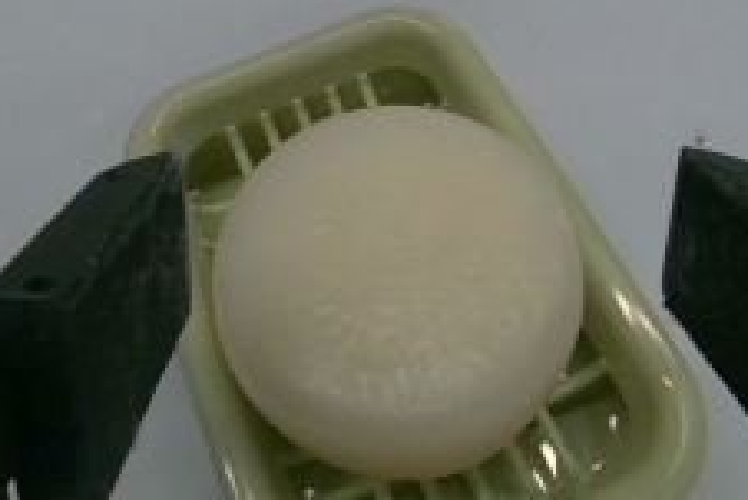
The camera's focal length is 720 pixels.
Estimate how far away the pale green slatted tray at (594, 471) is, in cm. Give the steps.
Real size ~ 8.5 cm
Opposite edges: (193, 390), (601, 235)
Size in pixels = sqrt((601 - 193)**2 + (390 - 235)**2) = 436 px
Depth = focal length * real size / size in pixels = 720 * 8.5 / 436 = 14.0 cm
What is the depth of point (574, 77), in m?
0.201
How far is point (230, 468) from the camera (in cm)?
12.7
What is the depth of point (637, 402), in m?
0.133
